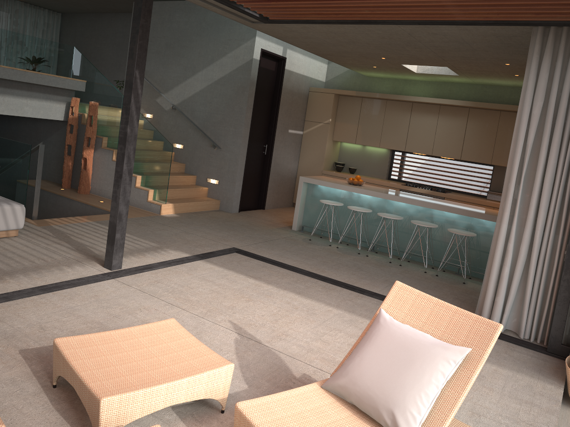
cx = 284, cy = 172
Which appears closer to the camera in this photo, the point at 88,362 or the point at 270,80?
the point at 88,362

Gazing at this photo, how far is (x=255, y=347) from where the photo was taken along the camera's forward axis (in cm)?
370

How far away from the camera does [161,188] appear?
791 cm

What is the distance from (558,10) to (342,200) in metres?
4.70

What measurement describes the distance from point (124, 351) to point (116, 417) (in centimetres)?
50

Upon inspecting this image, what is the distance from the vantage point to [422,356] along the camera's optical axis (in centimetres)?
249

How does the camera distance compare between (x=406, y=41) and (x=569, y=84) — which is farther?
(x=406, y=41)

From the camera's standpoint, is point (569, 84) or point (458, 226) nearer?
point (569, 84)

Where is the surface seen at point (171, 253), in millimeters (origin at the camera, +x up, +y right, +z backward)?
(-955, -1325, -5753)

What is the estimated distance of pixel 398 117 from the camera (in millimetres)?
9504

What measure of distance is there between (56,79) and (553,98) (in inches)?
294

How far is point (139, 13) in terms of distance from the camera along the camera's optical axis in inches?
183

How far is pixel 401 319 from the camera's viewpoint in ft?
9.38

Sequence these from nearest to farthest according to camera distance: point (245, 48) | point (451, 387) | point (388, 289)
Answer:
point (451, 387) → point (388, 289) → point (245, 48)

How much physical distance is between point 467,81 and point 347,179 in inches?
121

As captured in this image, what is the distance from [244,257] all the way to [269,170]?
3641 mm

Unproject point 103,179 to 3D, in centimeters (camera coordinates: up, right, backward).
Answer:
(-12, -316, -856)

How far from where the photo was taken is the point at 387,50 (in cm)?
703

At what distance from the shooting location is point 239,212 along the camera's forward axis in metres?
8.99

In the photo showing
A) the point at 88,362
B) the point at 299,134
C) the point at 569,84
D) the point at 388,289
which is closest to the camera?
the point at 88,362

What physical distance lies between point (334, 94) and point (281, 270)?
515 cm

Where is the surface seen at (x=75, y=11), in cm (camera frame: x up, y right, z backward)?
(503, -655, -1543)

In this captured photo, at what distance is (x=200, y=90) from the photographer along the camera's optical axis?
923cm
